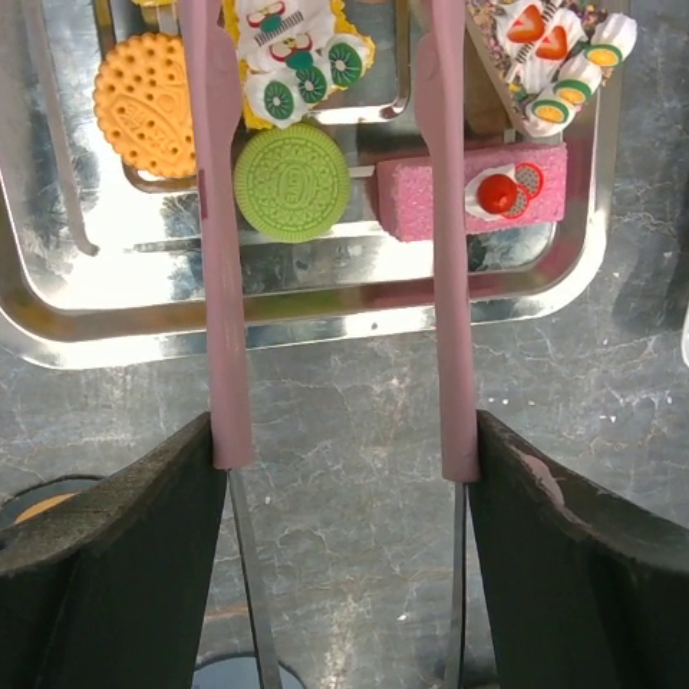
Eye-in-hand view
Given the orange cookie at (147, 125) and the pink cake at (409, 198), the object more distant from the gripper's fingertips is the orange cookie.
the location of the green cookie at (292, 183) relative to the orange cookie at (147, 125), in camera left/right, up/down, forward/back: 49 mm right, 16 mm down and 18 mm forward
The pink cake at (409, 198) lies, in relation to the yellow fruit cake at (297, 58), on the right side of it in the image.
Vertical direction in the photo, the pink cake at (409, 198) to the yellow fruit cake at (297, 58): up.
